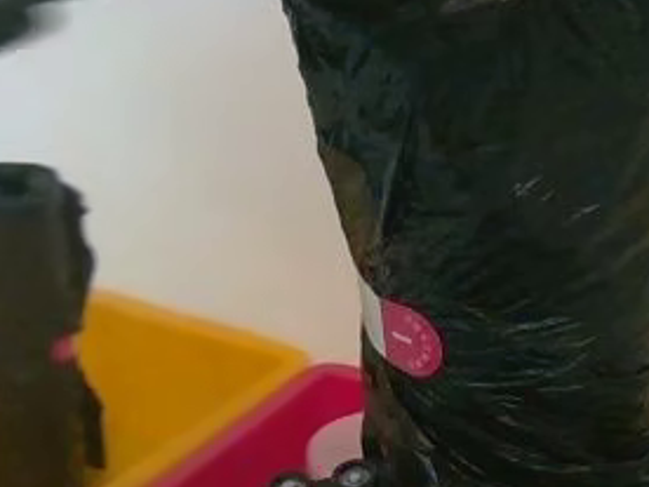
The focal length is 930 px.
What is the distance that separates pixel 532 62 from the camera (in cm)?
9.7

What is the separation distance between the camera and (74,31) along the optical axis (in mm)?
599

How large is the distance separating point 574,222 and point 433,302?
0.069ft

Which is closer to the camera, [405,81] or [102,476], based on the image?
[405,81]

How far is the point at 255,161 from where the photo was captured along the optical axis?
21.60 inches

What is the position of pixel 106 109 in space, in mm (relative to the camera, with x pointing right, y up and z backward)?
(-133, 84, -606)

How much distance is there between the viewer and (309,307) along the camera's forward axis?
0.556 m

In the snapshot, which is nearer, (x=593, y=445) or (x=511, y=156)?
(x=511, y=156)

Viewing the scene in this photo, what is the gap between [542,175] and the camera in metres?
0.103

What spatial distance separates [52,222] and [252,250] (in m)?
0.196

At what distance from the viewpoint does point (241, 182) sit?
0.560 metres

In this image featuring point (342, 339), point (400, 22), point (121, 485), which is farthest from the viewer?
point (342, 339)

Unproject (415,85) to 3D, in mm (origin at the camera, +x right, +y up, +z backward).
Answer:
(10, 17, -101)

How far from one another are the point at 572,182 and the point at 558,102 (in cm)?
1.0

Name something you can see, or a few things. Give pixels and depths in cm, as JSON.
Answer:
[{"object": "white-and-red label", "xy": [407, 332], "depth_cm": 12.2}]

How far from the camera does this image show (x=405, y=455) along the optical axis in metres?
0.136

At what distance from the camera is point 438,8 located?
0.095 m

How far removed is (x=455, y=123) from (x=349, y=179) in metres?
0.018
